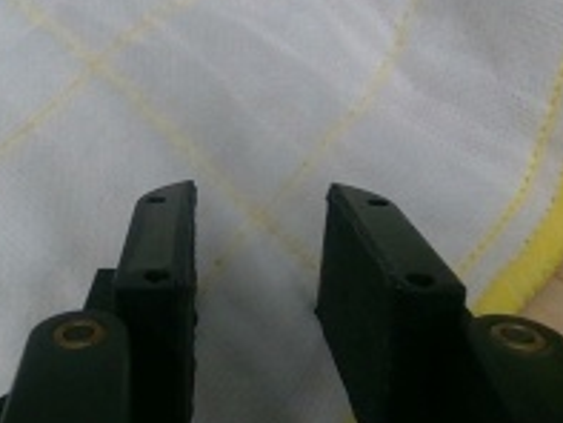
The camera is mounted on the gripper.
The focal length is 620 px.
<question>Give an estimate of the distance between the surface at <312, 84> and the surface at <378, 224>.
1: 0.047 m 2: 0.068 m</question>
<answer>2</answer>
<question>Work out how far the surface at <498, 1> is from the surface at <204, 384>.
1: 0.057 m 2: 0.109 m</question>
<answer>2</answer>
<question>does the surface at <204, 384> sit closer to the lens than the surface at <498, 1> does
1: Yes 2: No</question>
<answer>1</answer>
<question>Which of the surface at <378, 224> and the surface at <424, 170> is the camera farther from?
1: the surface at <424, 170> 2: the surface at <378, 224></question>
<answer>1</answer>
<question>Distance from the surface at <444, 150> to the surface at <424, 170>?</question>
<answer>0.010 m.</answer>
